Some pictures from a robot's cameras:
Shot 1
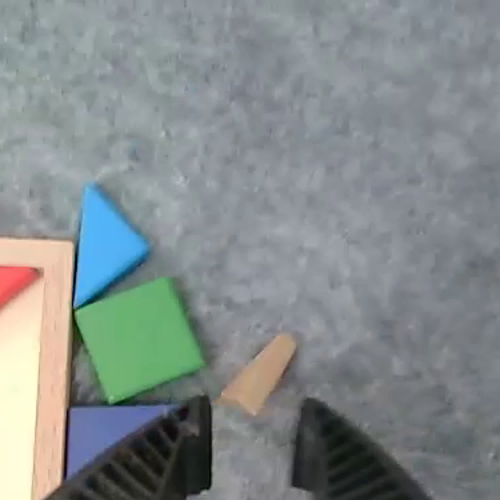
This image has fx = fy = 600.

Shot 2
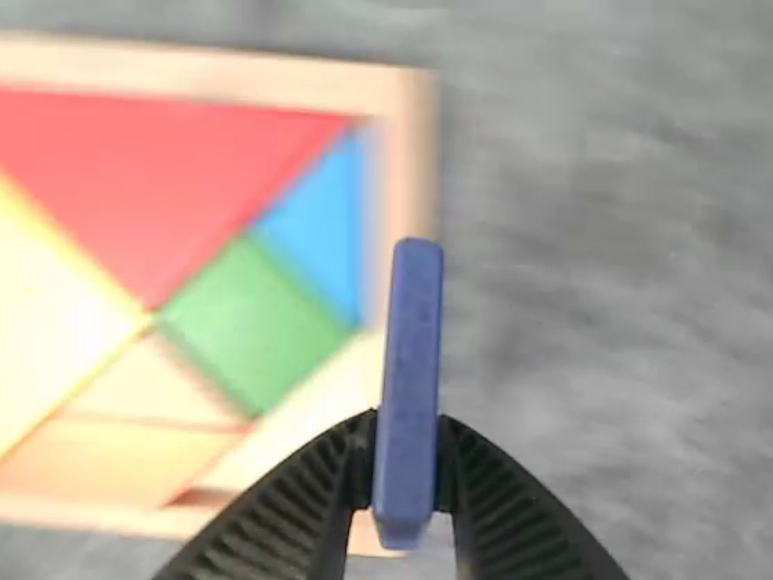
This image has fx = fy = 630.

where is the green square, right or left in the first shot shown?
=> left
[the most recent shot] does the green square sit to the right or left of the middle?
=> left
